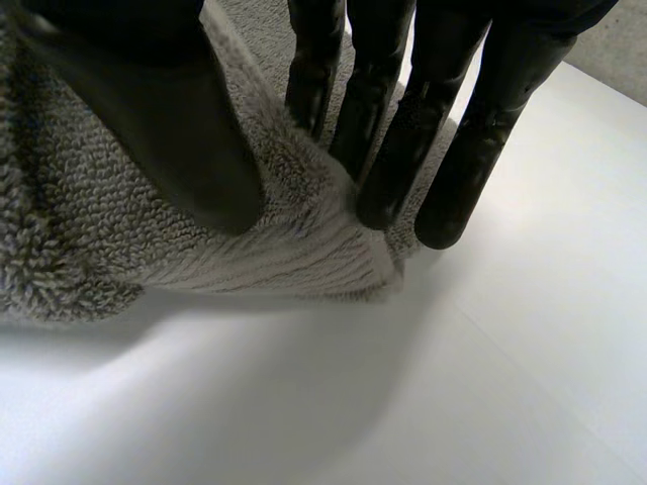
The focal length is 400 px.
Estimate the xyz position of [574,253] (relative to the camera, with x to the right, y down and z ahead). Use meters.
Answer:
(0.154, 0.008, 0.239)

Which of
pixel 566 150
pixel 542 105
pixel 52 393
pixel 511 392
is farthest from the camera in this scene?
pixel 542 105

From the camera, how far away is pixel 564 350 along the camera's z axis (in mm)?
189

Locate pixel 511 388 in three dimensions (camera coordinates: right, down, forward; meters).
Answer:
(0.082, 0.064, 0.170)

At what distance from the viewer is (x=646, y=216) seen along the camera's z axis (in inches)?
12.15

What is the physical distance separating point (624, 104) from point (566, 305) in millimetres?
437

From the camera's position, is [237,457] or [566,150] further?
[566,150]

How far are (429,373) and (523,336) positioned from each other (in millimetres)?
57

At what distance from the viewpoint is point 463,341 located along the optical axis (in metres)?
0.177

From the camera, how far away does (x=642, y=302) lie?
0.224m

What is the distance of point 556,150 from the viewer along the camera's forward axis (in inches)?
13.85

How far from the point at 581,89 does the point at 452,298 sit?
0.461 meters

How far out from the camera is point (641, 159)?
0.392 m

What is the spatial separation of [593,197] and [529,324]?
173 mm

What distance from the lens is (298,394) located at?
14.7 centimetres

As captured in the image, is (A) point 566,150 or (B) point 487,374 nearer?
(B) point 487,374

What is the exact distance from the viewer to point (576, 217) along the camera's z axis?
0.273m

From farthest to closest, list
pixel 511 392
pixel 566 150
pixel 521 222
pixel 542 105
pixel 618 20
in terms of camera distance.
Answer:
pixel 618 20
pixel 542 105
pixel 566 150
pixel 521 222
pixel 511 392

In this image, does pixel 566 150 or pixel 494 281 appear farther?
pixel 566 150

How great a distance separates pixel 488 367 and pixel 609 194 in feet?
0.765

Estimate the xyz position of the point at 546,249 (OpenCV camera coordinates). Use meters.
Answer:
(0.133, 0.006, 0.233)

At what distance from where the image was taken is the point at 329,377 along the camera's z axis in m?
0.153
